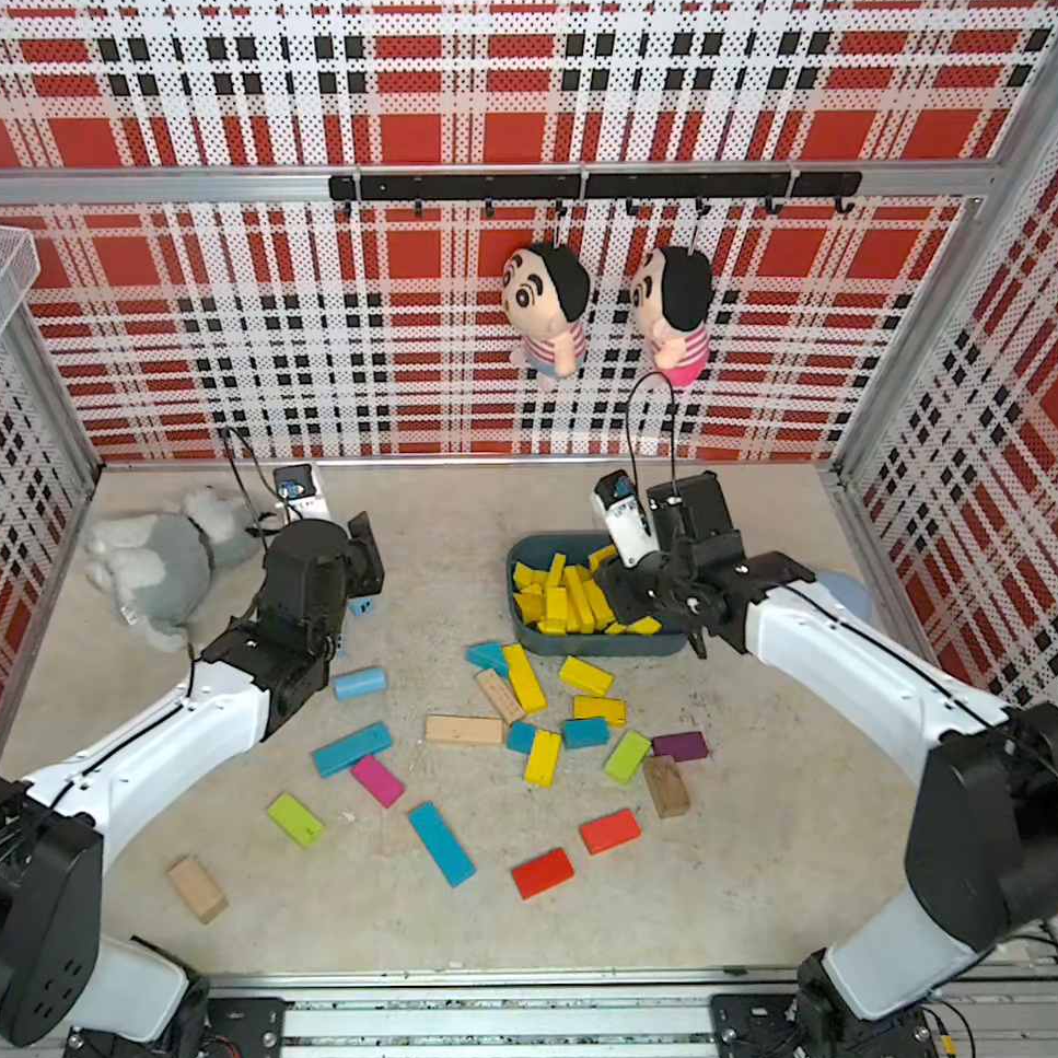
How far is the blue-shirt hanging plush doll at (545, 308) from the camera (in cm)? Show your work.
Opposite edges: (545, 241), (545, 376)
Physical size ≈ 16.3 cm
Size in pixels = 376 - 241 = 135 px
Focal length ≈ 800 px
Depth = focal length · physical size / size in pixels = 800 · 16.3 / 135 = 96.6 cm
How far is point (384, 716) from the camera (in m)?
0.968
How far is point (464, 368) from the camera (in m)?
1.168
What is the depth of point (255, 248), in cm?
100.0
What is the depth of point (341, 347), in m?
1.127
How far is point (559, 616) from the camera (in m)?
1.001
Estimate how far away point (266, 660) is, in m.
0.631
